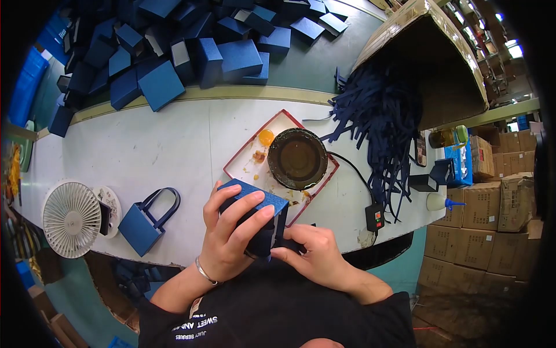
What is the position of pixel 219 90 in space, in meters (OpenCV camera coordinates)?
(-0.138, -0.208, 0.377)

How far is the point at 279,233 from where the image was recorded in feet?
0.817

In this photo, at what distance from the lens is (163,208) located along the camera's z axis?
334 millimetres

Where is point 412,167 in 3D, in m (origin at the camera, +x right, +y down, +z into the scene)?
(0.493, -0.034, 0.506)

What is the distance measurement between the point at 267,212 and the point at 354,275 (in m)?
0.182

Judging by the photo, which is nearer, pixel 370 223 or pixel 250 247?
pixel 250 247

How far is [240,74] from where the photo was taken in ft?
1.146

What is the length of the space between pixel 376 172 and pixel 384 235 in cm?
19.9

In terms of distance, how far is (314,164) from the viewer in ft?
1.102

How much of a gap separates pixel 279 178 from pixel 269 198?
0.348 feet

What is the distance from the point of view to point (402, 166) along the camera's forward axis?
48.3 centimetres

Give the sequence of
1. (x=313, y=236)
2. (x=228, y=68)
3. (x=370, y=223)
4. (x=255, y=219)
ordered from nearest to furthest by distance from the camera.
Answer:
(x=255, y=219)
(x=313, y=236)
(x=228, y=68)
(x=370, y=223)

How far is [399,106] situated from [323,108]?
0.872ft

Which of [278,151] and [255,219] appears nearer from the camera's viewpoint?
[255,219]

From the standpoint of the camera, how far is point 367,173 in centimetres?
45.2

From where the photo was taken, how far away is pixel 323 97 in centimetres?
43.3

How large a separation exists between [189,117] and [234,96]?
0.116 m

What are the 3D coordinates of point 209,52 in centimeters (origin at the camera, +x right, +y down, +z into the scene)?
(-14.0, -25.9, 28.6)

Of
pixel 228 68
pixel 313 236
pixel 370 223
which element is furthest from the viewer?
pixel 370 223

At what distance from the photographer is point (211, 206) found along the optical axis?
0.201m

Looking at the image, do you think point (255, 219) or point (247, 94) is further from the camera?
point (247, 94)

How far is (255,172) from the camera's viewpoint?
1.264 feet

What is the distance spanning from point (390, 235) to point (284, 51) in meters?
0.645
